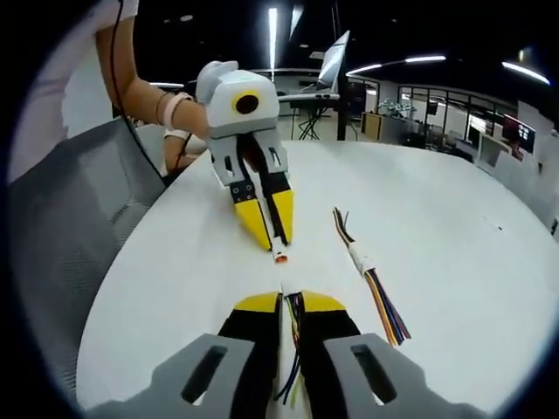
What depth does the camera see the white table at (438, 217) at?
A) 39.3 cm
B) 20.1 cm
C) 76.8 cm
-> B
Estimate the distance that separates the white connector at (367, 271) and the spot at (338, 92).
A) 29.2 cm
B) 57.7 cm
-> B
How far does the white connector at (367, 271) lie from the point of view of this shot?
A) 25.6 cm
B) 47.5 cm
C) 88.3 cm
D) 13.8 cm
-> D
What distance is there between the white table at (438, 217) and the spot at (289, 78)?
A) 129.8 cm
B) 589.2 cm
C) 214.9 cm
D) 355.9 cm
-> B
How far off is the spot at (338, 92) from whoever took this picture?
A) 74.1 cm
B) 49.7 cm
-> B
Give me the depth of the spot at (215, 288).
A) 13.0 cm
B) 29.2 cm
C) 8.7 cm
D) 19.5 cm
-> A
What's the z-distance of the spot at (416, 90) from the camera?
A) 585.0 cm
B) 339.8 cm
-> B
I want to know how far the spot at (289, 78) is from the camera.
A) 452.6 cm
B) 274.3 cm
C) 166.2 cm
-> A
